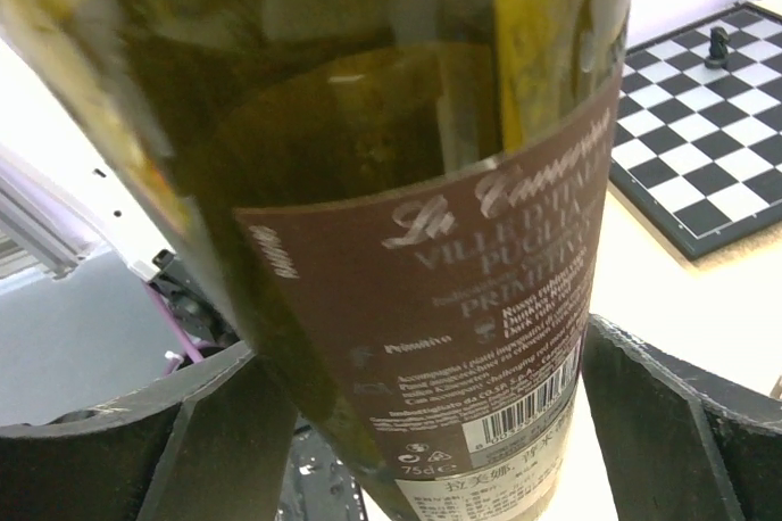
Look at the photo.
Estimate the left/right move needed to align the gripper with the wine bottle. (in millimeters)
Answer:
Left 9 mm.
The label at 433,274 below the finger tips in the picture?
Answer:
No.
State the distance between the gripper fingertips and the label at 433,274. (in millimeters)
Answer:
About 85 mm.
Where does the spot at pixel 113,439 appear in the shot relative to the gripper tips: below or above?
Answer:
Below.
